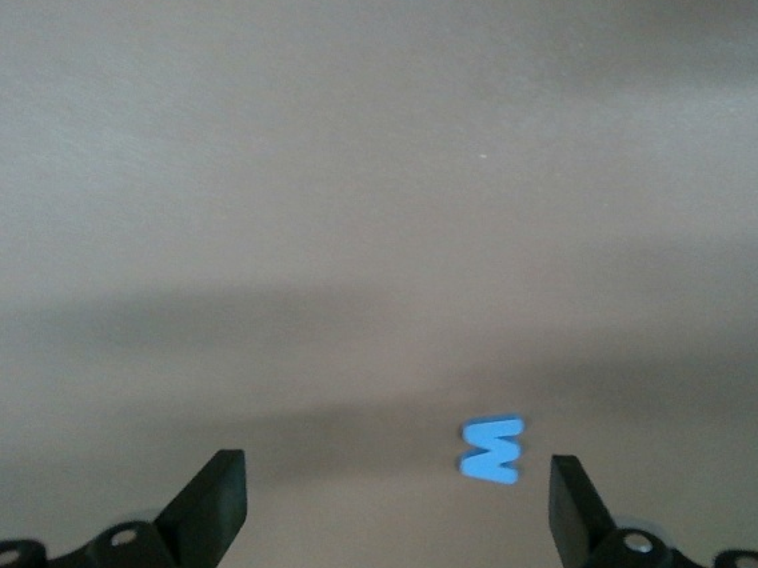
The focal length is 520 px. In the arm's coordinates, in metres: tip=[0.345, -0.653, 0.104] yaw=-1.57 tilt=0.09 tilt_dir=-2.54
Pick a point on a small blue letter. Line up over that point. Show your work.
Small blue letter: at (490, 450)
Going straight down, the gripper lands at: (400, 365)
Error right in the image ≈ 0.047 m
Error up in the image ≈ -0.047 m
Image right, in the arm's axes = (cos(yaw), sin(yaw)) = (cos(-1.57), sin(-1.57)) = (0.001, -1.000)
Image up, in the arm's axes = (-sin(yaw), cos(yaw)) = (1.000, 0.001)
Move = error right × image right + error up × image up = 0.047 × (0.001, -1.000) + (-0.047) × (1.000, 0.001) = (-0.047, -0.047) m
Target = tip + move = (0.345, -0.653) + (-0.047, -0.047) = (0.298, -0.700) m
Distance to move = √((-0.047)² + (-0.047)²) = 0.066 m
Already lined up (within 0.02 m)? 0.066 ≥ 0.02, so no
